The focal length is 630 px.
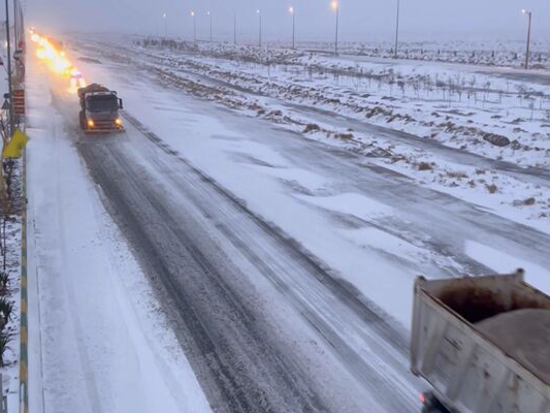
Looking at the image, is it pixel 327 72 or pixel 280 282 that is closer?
pixel 280 282

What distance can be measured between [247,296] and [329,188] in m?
9.49

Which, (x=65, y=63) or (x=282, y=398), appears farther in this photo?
(x=65, y=63)

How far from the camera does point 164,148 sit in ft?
93.3

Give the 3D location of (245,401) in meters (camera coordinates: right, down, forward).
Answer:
(-0.44, 2.84, 9.19)

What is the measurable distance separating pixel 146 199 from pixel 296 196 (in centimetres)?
480

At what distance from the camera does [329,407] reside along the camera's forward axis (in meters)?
9.02

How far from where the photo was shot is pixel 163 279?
13.6 m

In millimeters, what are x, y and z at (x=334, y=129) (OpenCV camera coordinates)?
(3235, -4155, 33878)

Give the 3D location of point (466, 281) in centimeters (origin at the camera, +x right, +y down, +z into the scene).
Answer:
(256, 100, 832)

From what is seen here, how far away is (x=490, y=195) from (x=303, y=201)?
6.27m

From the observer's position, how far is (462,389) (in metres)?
7.11

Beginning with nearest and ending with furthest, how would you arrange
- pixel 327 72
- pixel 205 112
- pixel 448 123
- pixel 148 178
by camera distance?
pixel 148 178, pixel 448 123, pixel 205 112, pixel 327 72

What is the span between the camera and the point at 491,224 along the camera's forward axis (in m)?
17.6

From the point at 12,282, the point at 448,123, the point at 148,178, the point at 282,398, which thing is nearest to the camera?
the point at 282,398

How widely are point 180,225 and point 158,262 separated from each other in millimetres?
2924

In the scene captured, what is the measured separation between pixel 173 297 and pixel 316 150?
17.0m

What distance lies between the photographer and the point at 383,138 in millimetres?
31519

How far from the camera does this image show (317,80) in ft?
205

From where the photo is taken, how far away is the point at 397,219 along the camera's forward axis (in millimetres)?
18025

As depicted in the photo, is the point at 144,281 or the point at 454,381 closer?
the point at 454,381

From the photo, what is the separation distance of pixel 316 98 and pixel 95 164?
2532 cm

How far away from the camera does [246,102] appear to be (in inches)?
1816
